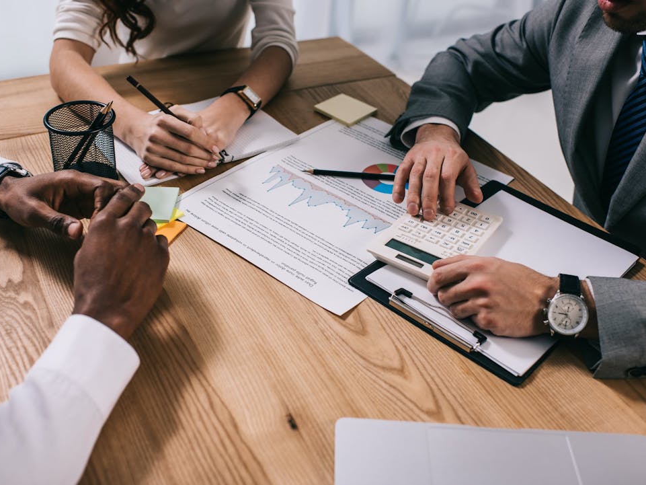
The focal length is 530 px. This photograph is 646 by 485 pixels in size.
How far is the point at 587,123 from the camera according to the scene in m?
1.04

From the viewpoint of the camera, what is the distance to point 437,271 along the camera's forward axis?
2.36 feet

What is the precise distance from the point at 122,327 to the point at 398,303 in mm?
353

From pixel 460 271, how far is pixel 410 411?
0.21 m

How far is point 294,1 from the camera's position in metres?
2.48

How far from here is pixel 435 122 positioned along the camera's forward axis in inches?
41.5

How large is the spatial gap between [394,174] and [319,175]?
14cm

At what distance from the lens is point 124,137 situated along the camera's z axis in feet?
3.25

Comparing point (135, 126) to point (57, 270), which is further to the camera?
point (135, 126)

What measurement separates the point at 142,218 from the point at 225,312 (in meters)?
0.17

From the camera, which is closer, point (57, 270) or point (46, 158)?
point (57, 270)

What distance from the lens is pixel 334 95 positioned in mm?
1214

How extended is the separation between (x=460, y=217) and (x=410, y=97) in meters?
0.40

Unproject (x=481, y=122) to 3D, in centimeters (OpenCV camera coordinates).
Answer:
(84, -63, 279)

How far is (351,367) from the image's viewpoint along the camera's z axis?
644 millimetres

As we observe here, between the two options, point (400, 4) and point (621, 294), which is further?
point (400, 4)

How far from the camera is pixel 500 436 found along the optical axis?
0.58 meters

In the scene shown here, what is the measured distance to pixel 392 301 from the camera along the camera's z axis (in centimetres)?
72

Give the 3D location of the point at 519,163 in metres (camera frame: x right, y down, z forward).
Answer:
(0.93, -0.38, 2.52)

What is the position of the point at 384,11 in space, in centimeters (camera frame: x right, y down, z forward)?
(33, -125, 285)

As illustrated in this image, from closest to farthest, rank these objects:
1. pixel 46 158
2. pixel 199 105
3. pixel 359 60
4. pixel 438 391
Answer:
1. pixel 438 391
2. pixel 46 158
3. pixel 199 105
4. pixel 359 60

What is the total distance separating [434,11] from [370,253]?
8.76 ft

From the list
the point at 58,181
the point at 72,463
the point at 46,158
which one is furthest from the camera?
the point at 46,158
